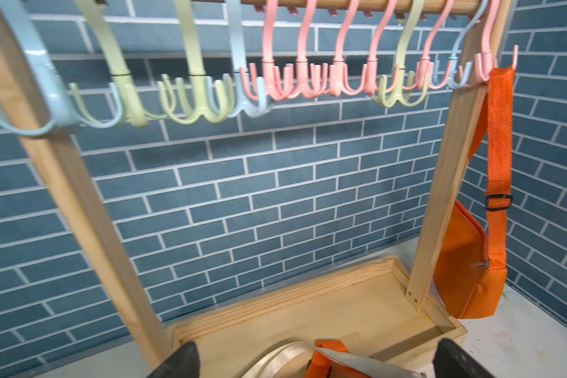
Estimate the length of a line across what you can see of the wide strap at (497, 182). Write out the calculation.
Actual span: about 25.5 cm
Endpoints: (495, 269), (501, 68)
Apparent span = sqrt((501 - 495)^2 + (269 - 68)^2) = 201 px
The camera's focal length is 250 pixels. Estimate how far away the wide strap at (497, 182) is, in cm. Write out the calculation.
Depth = focal length * actual span / apparent span = 250 * 25.5 / 201 = 31.7 cm
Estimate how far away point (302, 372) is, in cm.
46.8
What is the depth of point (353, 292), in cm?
61.2
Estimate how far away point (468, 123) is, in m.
0.38
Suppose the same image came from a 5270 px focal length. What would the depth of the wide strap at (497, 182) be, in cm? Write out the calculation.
Depth = focal length * actual span / apparent span = 5270 * 25.5 / 201 = 668.6 cm
